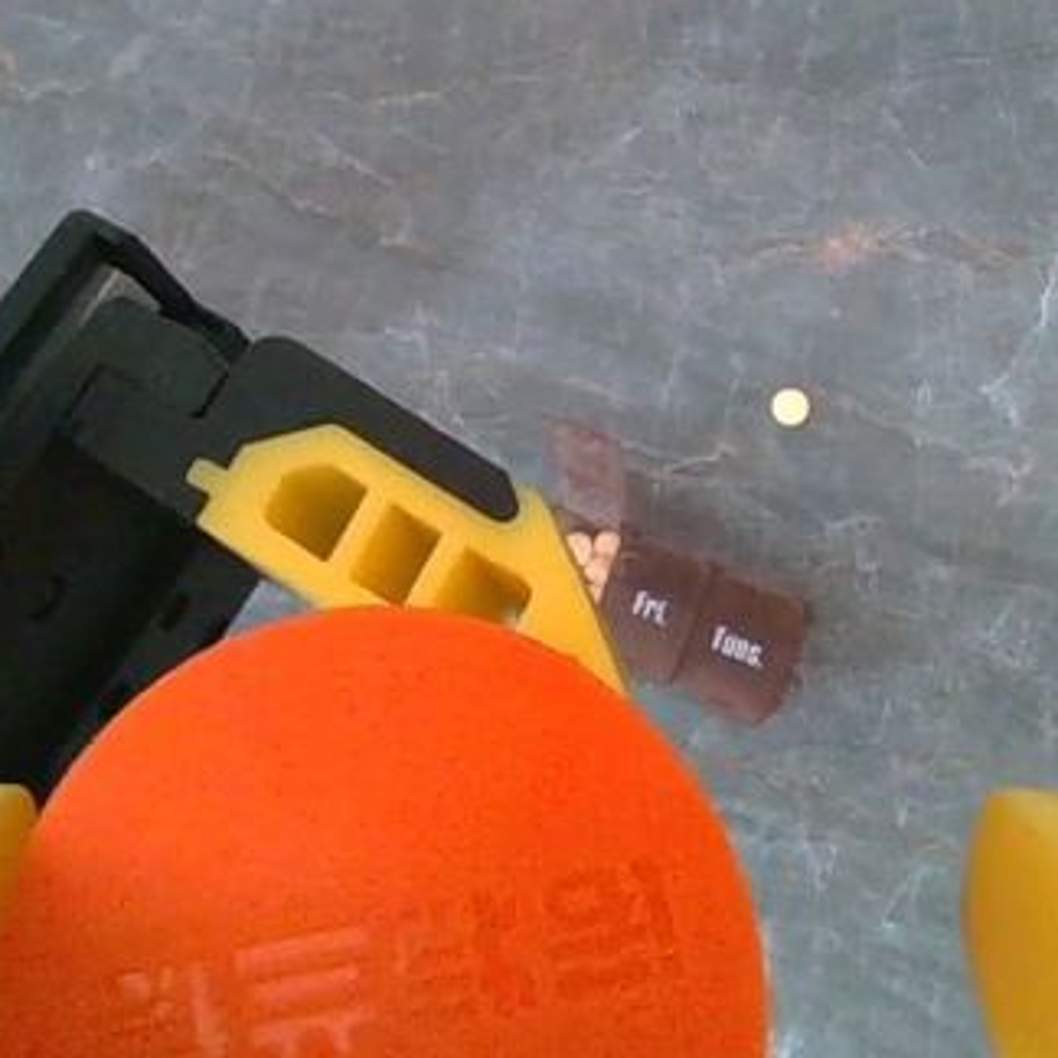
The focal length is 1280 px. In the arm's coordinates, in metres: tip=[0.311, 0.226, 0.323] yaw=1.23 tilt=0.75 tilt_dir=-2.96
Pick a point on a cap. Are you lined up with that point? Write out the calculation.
Cap: pixel (377, 886)
Going straight down, the gripper lands at: (508, 848)
Offset right in the picture ≈ -0.001 m
Offset up in the picture ≈ 0.001 m
Picture right, in the arm's axes = (cos(yaw), sin(yaw)) = (cos(1.23), sin(1.23)) = (0.334, 0.942)
Picture up, in the arm's axes = (-sin(yaw), cos(yaw)) = (-0.942, 0.334)
Move = offset right × picture right + offset up × picture up = -0.001 × (0.334, 0.942) + 0.001 × (-0.942, 0.334) = (-0.001, -0.001) m
Target = tip + move = (0.311, 0.226) + (-0.001, -0.001) = (0.310, 0.225) m
Distance to move = √((-0.001)² + (-0.001)²) = 0.001 m
Lined up (within 0.02 m)? 0.001 < 0.02, so yes
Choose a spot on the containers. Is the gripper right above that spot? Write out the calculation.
Containers: pixel (680, 592)
Going straight down, the gripper lands at: (508, 848)
Offset right in the picture ≈ -0.074 m (measured parallel to the ground, though from here the point appears right of the landing spot)
Offset up in the picture ≈ 0.020 m
Picture right, in the arm's axes = (cos(yaw), sin(yaw)) = (cos(1.23), sin(1.23)) = (0.334, 0.942)
Picture up, in the arm's axes = (-sin(yaw), cos(yaw)) = (-0.942, 0.334)
Move = offset right × picture right + offset up × picture up = -0.074 × (0.334, 0.942) + 0.020 × (-0.942, 0.334) = (-0.044, -0.063) m
Target = tip + move = (0.311, 0.226) + (-0.044, -0.063) = (0.267, 0.163) m
Distance to move = √((-0.044)² + (-0.063)²) = 0.077 m
Lined up (within 0.02 m)? 0.077 ≥ 0.02, so no
